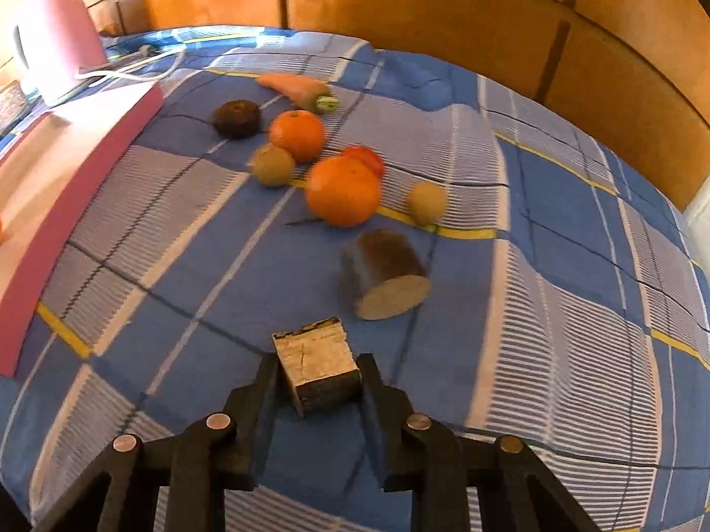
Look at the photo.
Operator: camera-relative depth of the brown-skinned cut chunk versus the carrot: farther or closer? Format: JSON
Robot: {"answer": "closer"}
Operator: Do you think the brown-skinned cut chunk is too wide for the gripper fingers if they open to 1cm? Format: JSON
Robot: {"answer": true}
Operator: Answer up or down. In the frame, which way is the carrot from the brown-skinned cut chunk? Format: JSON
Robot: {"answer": "up"}
